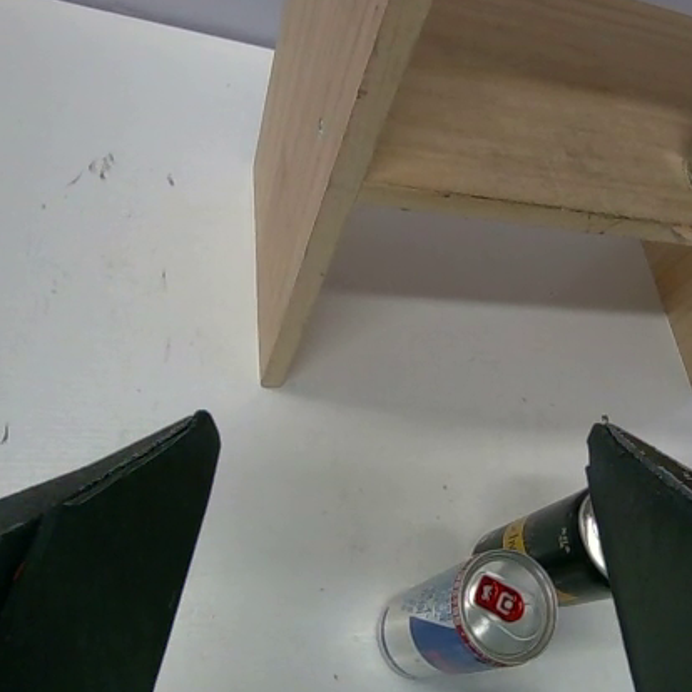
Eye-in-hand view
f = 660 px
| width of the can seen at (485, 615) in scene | 5.1 cm |
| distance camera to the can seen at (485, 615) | 30.4 cm |
